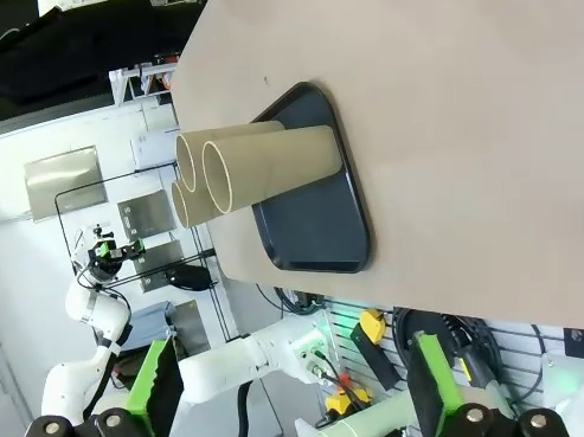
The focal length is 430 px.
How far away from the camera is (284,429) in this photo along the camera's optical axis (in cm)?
428.0

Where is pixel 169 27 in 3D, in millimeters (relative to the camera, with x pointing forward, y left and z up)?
(2278, 705, 1116)

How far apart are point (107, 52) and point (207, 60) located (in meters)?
1.631

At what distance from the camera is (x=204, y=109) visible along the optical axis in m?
0.947

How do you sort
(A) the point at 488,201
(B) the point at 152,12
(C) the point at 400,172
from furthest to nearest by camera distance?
1. (B) the point at 152,12
2. (C) the point at 400,172
3. (A) the point at 488,201

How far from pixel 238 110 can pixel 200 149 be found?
0.808ft

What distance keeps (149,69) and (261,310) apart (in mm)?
2238

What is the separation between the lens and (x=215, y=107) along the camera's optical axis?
885 millimetres

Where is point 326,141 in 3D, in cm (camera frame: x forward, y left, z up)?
(51.5, -4.2, 9.3)

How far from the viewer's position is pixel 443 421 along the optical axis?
0.301 ft

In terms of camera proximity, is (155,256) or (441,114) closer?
(441,114)

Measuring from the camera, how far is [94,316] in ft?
3.446

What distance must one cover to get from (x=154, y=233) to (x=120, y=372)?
4.727 ft

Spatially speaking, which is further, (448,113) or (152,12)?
(152,12)

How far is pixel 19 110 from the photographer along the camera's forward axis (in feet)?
12.651

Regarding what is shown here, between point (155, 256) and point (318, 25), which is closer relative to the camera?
point (318, 25)

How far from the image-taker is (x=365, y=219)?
526 millimetres

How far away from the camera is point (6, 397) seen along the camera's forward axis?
321.6 centimetres

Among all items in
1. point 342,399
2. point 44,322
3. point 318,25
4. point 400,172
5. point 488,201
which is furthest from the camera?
point 44,322

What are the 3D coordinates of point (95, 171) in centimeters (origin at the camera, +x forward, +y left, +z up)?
(407.1, 200.1, 49.4)

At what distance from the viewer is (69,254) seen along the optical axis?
389.8cm

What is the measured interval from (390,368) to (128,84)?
11.184ft

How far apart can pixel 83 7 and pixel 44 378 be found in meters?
3.517
